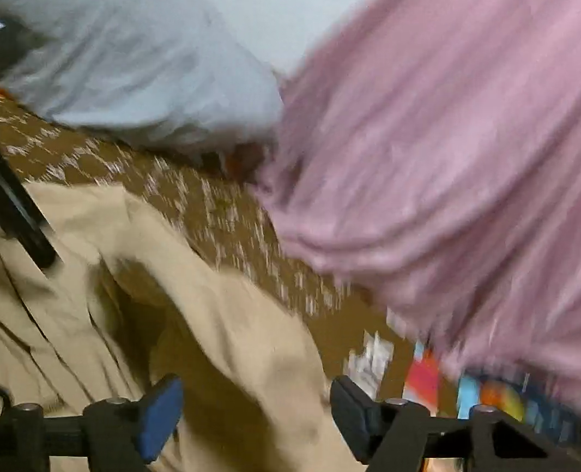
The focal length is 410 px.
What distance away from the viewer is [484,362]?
1.119 metres

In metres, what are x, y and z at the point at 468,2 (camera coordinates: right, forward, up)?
(0.624, 1.147, 0.823)

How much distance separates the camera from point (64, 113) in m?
0.669

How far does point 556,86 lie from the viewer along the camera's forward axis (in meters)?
1.038

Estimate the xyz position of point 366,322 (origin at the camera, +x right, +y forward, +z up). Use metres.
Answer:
(0.168, 0.870, -0.186)

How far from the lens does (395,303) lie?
118.9 cm

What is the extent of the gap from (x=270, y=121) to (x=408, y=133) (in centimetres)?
38.6

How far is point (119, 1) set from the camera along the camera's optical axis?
2.132ft

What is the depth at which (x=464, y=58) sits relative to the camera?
3.650ft

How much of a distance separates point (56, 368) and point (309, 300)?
56.2 cm

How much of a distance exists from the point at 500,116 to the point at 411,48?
36.3cm

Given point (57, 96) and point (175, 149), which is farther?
point (175, 149)

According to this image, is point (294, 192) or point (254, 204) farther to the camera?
point (294, 192)

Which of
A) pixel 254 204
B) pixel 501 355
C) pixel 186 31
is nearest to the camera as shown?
pixel 186 31

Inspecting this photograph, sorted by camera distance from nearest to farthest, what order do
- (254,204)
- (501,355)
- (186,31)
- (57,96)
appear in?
(57,96) < (186,31) < (254,204) < (501,355)

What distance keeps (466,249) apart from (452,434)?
118.9 centimetres

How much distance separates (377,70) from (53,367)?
1.253 metres

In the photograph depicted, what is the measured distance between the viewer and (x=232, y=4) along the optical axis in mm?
1522

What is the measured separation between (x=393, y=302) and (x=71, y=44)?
1062mm

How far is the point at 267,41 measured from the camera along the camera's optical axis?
1463 millimetres

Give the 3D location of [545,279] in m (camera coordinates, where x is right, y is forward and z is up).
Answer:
(0.832, 1.133, -0.116)

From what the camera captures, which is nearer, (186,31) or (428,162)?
(186,31)

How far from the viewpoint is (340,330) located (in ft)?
2.436
